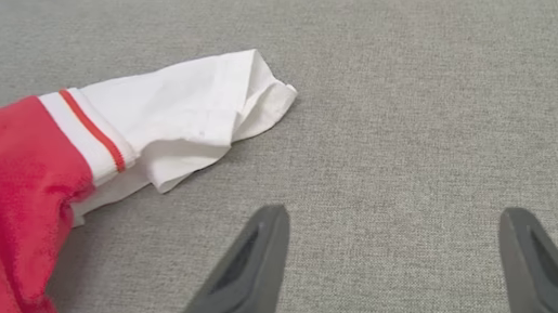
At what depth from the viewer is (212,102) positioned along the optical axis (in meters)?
0.26

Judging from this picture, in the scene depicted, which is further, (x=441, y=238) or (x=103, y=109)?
(x=103, y=109)

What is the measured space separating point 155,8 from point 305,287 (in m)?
0.26

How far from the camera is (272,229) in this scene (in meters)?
0.10

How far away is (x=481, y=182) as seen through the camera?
21.9cm

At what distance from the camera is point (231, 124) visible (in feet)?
0.83

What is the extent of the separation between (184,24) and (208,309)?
0.30 m

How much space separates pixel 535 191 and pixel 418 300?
0.07 meters

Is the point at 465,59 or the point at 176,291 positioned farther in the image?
the point at 465,59

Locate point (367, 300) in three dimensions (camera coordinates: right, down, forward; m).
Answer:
(0.033, 0.054, 0.194)

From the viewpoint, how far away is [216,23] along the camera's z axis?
0.35 metres

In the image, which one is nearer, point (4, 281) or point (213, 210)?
point (4, 281)

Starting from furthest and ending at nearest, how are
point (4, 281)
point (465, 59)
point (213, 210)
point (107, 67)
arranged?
point (107, 67)
point (465, 59)
point (213, 210)
point (4, 281)

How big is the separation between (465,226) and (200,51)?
7.67 inches

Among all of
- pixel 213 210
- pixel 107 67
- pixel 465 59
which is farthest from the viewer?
pixel 107 67

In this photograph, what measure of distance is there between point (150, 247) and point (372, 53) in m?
0.16

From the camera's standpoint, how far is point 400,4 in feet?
1.11

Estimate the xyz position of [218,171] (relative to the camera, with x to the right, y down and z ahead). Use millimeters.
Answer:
(-27, 7, 256)

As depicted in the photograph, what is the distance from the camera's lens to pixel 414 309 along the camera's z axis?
0.19m

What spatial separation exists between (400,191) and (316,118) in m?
0.06

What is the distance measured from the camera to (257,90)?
0.868ft

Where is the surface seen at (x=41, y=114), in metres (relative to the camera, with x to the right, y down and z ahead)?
(-0.099, -0.018, 0.251)

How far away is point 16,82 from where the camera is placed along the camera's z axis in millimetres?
341
